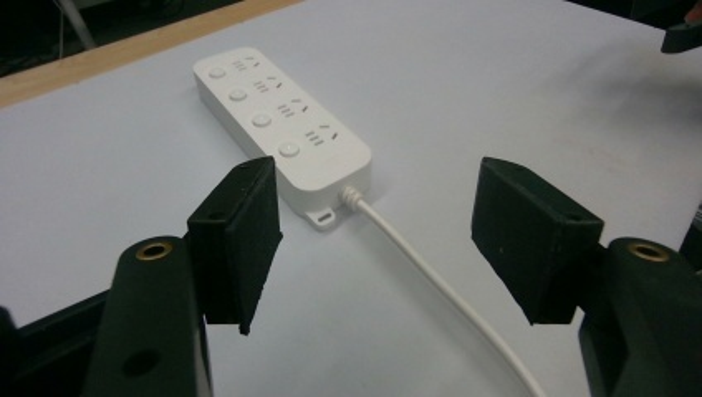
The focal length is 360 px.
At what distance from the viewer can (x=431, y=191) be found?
0.29m

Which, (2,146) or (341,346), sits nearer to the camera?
(341,346)

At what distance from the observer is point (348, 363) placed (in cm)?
20.3

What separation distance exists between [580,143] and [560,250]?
0.31 metres

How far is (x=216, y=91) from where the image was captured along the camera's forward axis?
1.026 feet

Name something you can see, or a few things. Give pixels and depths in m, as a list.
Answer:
- power strip (275, 124): 0.286 m

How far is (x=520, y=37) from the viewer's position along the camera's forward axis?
45.6cm

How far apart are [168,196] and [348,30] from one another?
1.014ft

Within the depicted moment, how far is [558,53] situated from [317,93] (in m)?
0.30

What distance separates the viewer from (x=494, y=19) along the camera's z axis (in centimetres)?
48.6

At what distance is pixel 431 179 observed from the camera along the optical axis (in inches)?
11.61

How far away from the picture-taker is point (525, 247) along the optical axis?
86 mm

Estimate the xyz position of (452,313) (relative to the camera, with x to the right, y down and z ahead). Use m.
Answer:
(0.063, 0.071, 0.223)

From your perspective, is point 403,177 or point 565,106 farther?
point 565,106

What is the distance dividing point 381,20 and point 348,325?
16.06 inches

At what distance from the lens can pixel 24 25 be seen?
4.508 ft

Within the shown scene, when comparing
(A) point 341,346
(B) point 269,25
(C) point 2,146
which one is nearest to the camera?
(A) point 341,346

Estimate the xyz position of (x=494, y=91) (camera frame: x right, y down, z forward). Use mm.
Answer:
(151, -113, 378)
